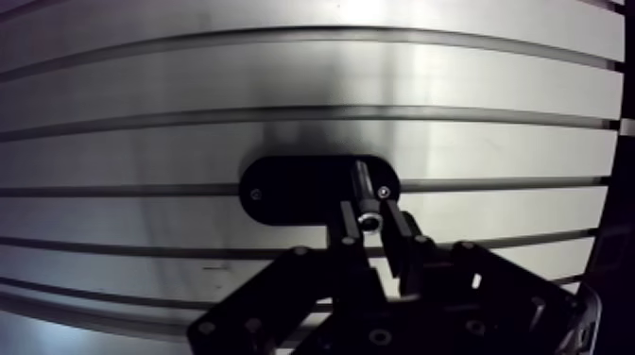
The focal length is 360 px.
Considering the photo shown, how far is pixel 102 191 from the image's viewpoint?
247 millimetres

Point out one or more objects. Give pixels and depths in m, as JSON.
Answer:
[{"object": "black oval holder", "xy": [292, 189], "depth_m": 0.229}]

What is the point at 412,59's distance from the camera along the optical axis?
0.212 meters

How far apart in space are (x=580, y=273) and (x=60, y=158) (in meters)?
0.469

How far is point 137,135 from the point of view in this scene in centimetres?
22.9

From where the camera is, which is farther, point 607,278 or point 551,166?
point 607,278

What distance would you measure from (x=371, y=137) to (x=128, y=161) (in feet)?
0.553

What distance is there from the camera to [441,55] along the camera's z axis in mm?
210

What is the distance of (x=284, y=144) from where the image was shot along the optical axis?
0.758ft

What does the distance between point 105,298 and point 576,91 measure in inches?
16.90

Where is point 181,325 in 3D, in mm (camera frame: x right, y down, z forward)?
(-105, 124, 283)

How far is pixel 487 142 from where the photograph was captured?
0.228m

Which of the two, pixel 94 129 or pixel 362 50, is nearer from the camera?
pixel 362 50

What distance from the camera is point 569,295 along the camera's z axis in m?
0.093

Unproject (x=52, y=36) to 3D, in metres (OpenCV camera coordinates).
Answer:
(-0.184, -0.107, 0.203)

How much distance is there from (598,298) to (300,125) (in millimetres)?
351

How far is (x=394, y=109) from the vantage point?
0.228m

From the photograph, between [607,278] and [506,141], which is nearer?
[506,141]
